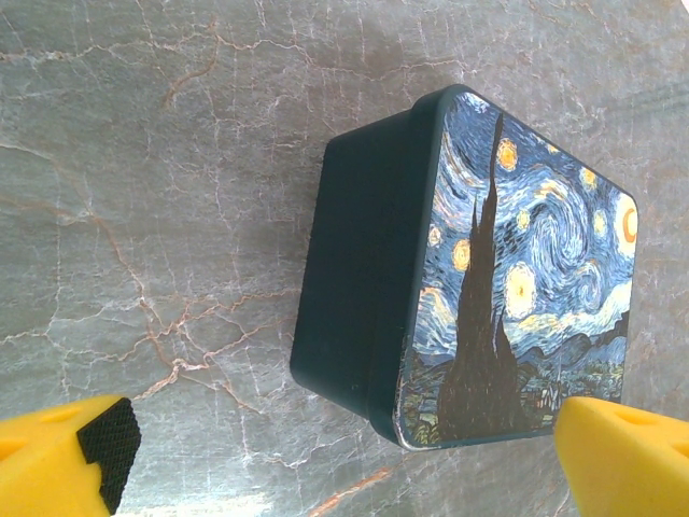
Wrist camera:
- How far left or right of the fingertips is the box at <506, 279>?
- Right by 0.063 metres
- What's the approach-axis offset to the box at <506, 279> from the fingertips?
- 0.078 metres
